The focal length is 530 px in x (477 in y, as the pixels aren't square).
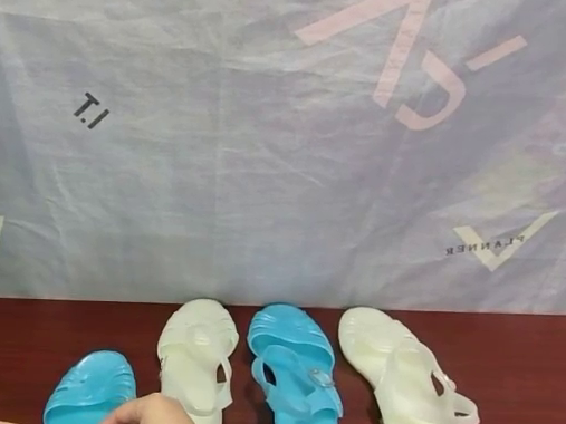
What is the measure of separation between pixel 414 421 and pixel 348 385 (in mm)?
91

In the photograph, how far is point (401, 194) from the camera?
62.0cm

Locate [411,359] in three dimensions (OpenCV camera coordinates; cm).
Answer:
(12.8, 16.7, 56.4)

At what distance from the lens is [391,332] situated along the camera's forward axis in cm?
64.7

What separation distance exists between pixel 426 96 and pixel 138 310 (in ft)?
1.48

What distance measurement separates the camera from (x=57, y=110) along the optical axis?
496mm

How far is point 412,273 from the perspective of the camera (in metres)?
0.71

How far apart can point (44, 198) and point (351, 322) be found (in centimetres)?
40.1

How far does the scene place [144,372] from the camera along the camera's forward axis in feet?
2.04

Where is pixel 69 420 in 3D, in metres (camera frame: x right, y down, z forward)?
(-0.211, 0.234, 0.485)

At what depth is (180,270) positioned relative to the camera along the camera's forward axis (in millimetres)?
648

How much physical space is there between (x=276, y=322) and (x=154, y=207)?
21.4 centimetres

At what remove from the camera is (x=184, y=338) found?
1.942 ft

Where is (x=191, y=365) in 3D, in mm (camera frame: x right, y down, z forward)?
(-95, 183, 550)

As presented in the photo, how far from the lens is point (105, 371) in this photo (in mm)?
537

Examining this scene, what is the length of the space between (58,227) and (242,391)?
30.1cm

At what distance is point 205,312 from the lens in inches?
25.57

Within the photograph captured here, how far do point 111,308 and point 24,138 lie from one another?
0.31 metres
